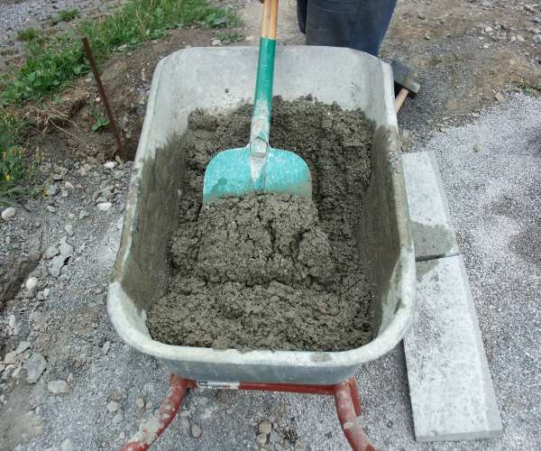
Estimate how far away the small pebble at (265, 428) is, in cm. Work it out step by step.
Edge pixels: (265, 420), (265, 435)
True size ≈ 6.0 cm
Size in pixels = 435 - 420 = 15 px
Focal length ≈ 460 px
Depth = focal length · true size / size in pixels = 460 · 6.0 / 15 = 184.0 cm
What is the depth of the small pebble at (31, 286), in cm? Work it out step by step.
Edge pixels: (34, 276), (26, 295)
True size ≈ 10.2 cm
Size in pixels = √((34 - 26)² + (295 - 276)²) = 21 px
Depth = focal length · true size / size in pixels = 460 · 10.2 / 21 = 223.4 cm
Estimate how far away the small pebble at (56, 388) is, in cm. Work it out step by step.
Edge pixels: (47, 387), (69, 387)
True size ≈ 9.3 cm
Size in pixels = 69 - 47 = 22 px
Depth = focal length · true size / size in pixels = 460 · 9.3 / 22 = 194.5 cm
